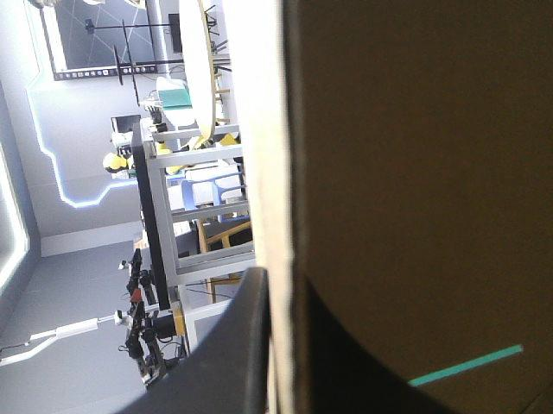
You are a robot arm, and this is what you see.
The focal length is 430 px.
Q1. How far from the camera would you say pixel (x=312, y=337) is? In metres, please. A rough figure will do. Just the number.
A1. 0.08

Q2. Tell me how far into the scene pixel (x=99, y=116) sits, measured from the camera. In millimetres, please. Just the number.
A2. 5927

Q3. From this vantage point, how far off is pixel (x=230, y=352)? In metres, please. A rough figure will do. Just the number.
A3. 0.08

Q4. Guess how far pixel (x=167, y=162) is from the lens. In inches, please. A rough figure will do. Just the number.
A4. 89

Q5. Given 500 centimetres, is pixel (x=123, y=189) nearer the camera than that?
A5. No.

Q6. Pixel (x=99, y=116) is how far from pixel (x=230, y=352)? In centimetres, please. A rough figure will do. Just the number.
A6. 639

